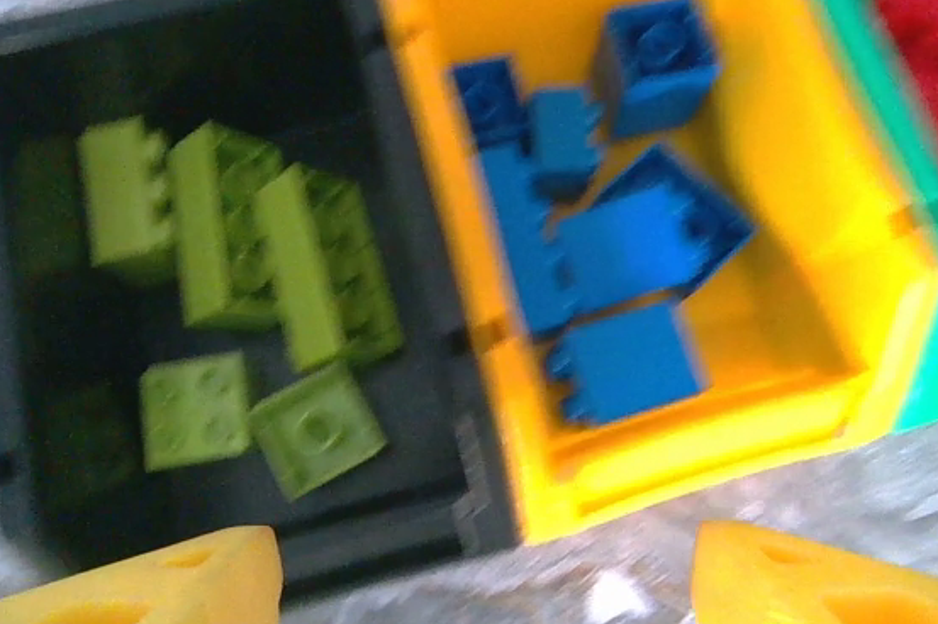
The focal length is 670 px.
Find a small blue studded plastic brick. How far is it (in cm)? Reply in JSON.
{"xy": [711, 221], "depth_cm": 23.3}
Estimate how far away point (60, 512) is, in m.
0.168
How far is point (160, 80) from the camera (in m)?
0.213
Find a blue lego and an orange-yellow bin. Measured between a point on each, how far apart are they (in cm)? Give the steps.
Blue lego: at (655, 65), depth: about 22.8 cm
Orange-yellow bin: at (809, 328), depth: about 21.8 cm
Gap in the image plane: about 10.2 cm
Depth gap = 22.8 - 21.8 = 1.0 cm
Distance = sqrt(gap in the image plane^2 + depth gap^2) = sqrt(10.2^2 + 1.0^2) = 10.2 cm
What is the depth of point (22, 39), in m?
0.185
